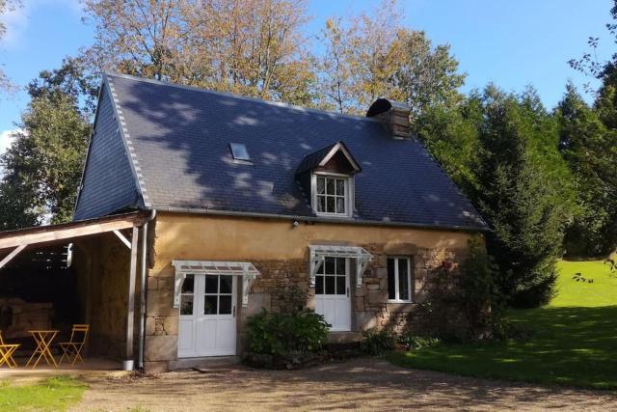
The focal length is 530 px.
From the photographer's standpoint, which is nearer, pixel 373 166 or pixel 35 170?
pixel 373 166

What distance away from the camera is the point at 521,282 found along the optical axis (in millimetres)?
18766

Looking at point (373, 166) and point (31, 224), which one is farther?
point (31, 224)

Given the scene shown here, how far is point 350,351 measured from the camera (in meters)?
12.4

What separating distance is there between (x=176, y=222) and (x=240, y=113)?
5.04 meters

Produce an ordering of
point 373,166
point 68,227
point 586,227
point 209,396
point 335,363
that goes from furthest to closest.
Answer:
1. point 586,227
2. point 373,166
3. point 335,363
4. point 68,227
5. point 209,396

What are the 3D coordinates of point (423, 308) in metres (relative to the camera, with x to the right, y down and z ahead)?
(3.01, 2.67, 13.92)

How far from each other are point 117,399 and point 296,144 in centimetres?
863

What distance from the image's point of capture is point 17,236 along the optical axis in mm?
9047

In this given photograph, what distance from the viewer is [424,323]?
45.6 ft

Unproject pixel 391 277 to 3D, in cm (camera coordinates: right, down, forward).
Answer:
(217, 186, 1390)

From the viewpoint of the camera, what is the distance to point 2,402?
7078 mm

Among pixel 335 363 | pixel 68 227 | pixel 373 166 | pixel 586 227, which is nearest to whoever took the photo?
pixel 68 227

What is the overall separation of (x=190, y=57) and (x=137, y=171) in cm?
1504

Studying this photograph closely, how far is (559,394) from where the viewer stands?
26.6ft

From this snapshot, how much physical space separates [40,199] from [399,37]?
19.8 m

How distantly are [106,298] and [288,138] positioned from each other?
6235 millimetres

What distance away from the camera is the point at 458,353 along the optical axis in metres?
12.2

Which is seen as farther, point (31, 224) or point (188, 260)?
point (31, 224)

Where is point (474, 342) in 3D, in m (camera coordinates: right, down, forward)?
(4.35, 3.56, 13.97)

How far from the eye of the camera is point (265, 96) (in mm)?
26016

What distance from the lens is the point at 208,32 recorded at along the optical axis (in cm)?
2514

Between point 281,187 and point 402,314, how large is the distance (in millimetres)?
4494
